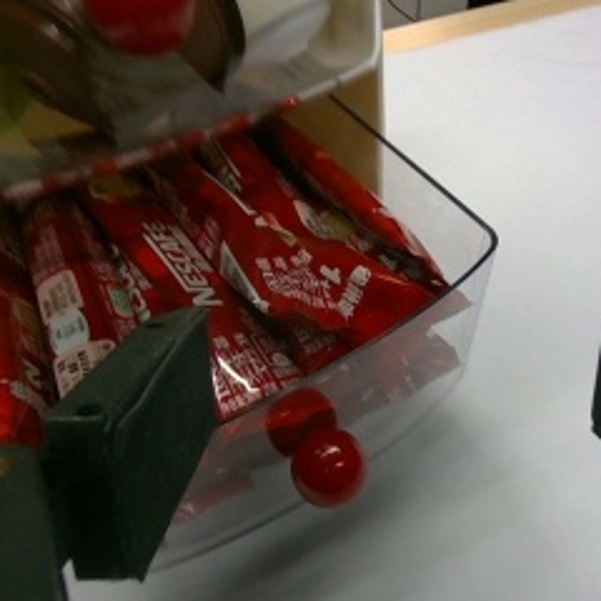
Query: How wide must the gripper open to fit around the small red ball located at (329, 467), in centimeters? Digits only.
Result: 1.6
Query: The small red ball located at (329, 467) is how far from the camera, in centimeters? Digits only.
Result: 11.9
